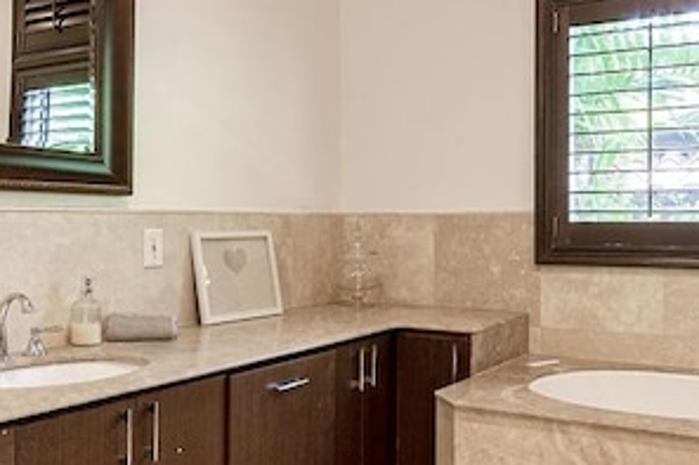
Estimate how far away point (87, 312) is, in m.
2.39
